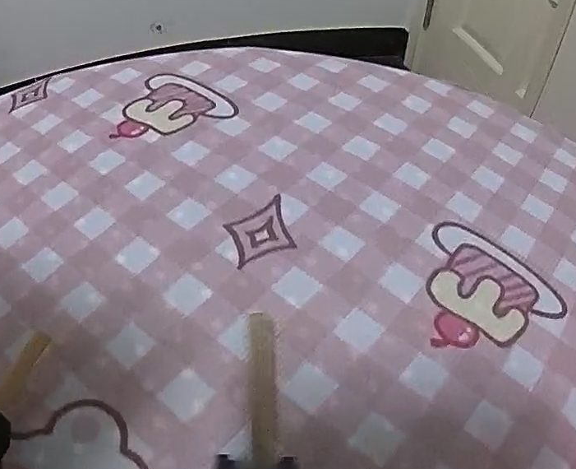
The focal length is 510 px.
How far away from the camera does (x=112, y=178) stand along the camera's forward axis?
0.622ft

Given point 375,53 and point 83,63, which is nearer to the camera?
point 83,63

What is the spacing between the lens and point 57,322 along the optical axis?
5.75 inches

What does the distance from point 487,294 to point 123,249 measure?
12.3 cm

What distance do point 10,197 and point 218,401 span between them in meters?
0.122

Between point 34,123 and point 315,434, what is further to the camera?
point 34,123

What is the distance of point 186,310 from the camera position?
151 millimetres

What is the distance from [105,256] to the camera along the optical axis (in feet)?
0.538

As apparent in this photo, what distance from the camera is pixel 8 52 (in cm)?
126.8

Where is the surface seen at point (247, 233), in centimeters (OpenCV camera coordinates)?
(-1.4, -0.1, 17.3)

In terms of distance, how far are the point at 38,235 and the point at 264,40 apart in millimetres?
1479

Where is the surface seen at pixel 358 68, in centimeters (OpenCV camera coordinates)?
(3.6, -8.6, 25.1)

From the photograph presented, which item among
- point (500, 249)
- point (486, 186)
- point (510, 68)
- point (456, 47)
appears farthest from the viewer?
point (456, 47)

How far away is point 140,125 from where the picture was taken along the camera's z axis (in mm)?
213

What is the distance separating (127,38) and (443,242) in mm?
1445

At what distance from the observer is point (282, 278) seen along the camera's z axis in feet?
0.527

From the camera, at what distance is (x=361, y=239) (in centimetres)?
17.4

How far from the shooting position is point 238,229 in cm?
17.4

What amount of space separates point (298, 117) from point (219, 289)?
0.096 metres

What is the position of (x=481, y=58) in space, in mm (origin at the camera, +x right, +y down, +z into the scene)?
(527, -504, 1273)

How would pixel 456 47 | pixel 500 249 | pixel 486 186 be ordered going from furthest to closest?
pixel 456 47, pixel 486 186, pixel 500 249

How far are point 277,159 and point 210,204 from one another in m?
0.035

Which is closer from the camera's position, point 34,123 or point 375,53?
point 34,123
